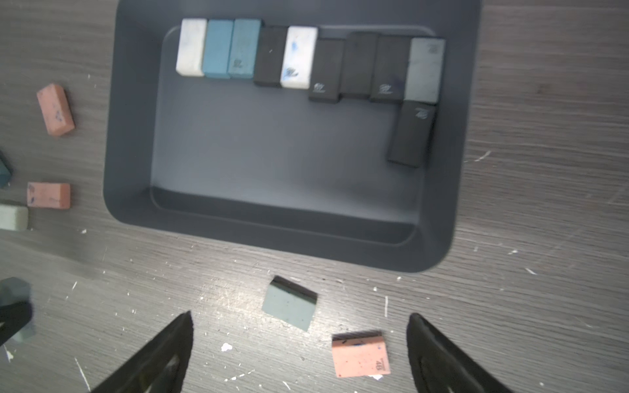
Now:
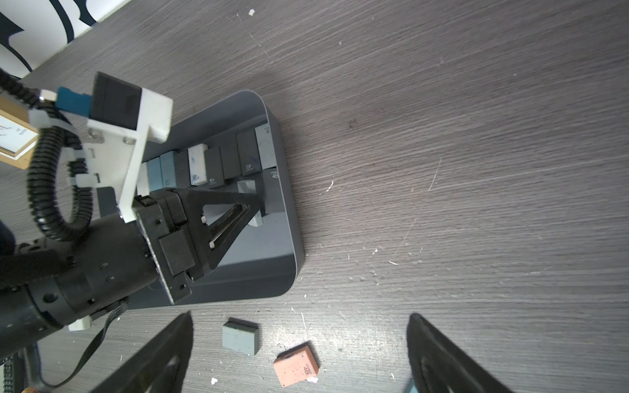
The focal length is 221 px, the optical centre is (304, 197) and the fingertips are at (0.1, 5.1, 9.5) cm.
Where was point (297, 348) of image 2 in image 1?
[368, 336]
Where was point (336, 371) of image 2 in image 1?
[410, 372]
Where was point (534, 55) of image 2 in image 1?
out of view
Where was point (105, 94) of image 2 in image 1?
out of view
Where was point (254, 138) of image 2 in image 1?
[405, 51]
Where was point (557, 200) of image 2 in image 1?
out of view
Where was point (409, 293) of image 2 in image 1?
[537, 310]
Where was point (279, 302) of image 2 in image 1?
[359, 276]
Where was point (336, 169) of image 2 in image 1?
[500, 138]
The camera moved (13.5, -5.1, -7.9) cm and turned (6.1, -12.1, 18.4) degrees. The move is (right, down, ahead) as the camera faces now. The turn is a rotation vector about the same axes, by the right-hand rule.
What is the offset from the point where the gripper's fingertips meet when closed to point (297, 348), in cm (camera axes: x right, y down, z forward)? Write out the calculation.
In image 1: (368, 336)
Lens distortion: small
Corrected for the turn = (368, 336) rotated by (-6.1, 12.1, -18.4) degrees = (485, 348)
Shift in x = 485 − 297 = 188 px
Pixels from centre = 485 − 304 = 181 px
Depth = (focal length × move right − pixels from centre × move ahead) / shift = (221 × 13.5 − 181 × (-7.9)) / 188 = (2983.5 − (-1429.9)) / 188 = 4413.4 / 188 = 23.5 cm
Right of the camera ≈ -0.7 cm
Down from the camera ≈ 15.0 cm
From the fingertips = (right, down, depth) − fingertips = (-0.7, 15.0, 23.5) − (0.1, 5.1, 9.5) = (-0.8, 9.9, 14.0) cm
Would closing now pinch that exact spot? no
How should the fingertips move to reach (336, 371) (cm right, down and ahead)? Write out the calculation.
In image 1: (410, 372)
Lens distortion: small
Corrected for the turn = (410, 372) rotated by (-6.1, 12.1, -18.4) degrees = (563, 386)
Shift in x = 563 − 336 = 227 px
Pixels from centre = 563 − 304 = 259 px
Depth = (focal length × move right − pixels from centre × move ahead) / shift = (221 × 13.5 − 259 × (-7.9)) / 227 = (2983.5 − (-2046.1)) / 227 = 5029.6 / 227 = 22.2 cm
Right of the camera ≈ 3.3 cm
Down from the camera ≈ 16.3 cm
From the fingertips = (right, down, depth) − fingertips = (3.3, 16.3, 22.2) − (0.1, 5.1, 9.5) = (3.2, 11.2, 12.7) cm
Would closing now pinch that exact spot? no
